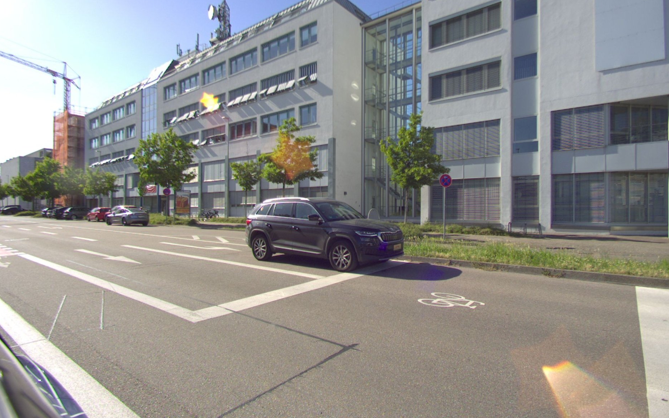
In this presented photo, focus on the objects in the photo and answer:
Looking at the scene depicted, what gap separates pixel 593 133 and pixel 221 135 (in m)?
34.3

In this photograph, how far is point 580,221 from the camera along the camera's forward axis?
1956 cm

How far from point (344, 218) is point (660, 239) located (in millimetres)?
17274

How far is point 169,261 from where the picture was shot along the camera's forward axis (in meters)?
9.81

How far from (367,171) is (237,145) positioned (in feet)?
47.2

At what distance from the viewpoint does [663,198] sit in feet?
62.6

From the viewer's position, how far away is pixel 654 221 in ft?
62.5

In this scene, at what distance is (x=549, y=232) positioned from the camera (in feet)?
66.2

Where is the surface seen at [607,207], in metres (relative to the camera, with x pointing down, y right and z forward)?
(-0.09, 14.28, 18.84)

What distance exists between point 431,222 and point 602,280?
17977 mm

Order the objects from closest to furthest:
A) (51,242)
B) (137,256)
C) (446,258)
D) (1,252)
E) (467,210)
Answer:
(446,258) < (137,256) < (1,252) < (51,242) < (467,210)

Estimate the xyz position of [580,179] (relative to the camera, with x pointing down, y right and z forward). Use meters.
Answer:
(-1.55, 13.40, 19.59)

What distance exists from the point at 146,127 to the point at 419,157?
4637 centimetres

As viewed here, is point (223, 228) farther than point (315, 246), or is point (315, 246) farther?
point (223, 228)

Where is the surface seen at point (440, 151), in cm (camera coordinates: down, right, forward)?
(-378, 718, 2424)

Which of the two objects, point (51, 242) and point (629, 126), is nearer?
point (51, 242)

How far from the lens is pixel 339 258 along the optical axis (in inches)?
312

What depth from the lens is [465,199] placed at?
23447mm

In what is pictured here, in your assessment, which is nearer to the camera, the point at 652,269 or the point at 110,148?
the point at 652,269

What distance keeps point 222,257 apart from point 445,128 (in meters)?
18.5

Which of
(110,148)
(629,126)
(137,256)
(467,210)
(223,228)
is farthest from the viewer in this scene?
(110,148)

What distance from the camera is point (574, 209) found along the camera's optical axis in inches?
778

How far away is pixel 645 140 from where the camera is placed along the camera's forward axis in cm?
2178
